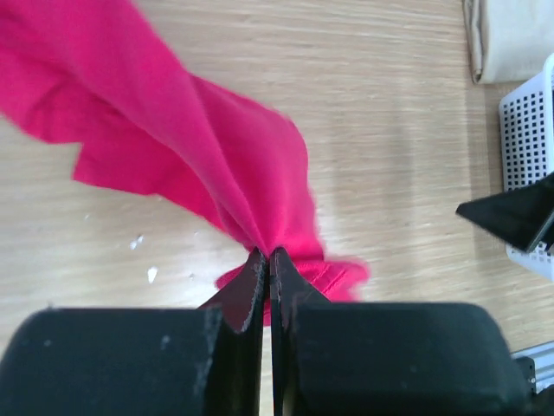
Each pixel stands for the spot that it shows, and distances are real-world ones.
What's the spatial distance between the spot at (16,198) and the spot at (250,391)?
Answer: My estimate is 40.7 centimeters.
How far do you reckon the spot at (516,27) is from the spot at (155,224)?
Answer: The distance is about 62.6 centimeters.
Compare the spot at (250,391) with the spot at (16,198): which one is closer to the camera?
Answer: The spot at (250,391), I think.
Which sits in front relative to the camera, the spot at (515,153) or the spot at (74,226)?
Answer: The spot at (74,226) is closer to the camera.
how far away is the spot at (516,27) from the camera in this shot
Answer: 53.8 centimeters, roughly.
